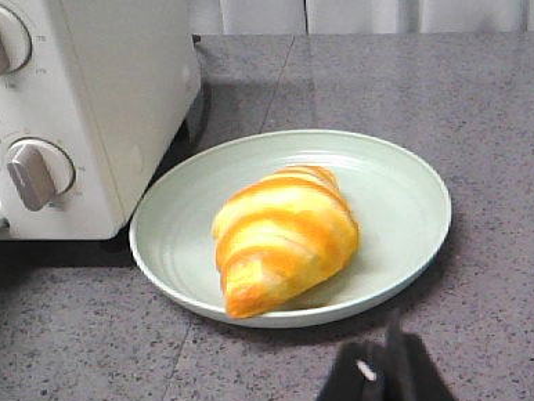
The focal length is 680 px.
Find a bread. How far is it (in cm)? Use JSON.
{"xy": [285, 234], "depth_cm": 35.5}
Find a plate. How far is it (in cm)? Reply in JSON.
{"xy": [396, 194], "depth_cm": 46.1}
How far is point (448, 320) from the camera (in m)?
0.378
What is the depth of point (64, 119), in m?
0.356
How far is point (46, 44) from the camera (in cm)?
33.3
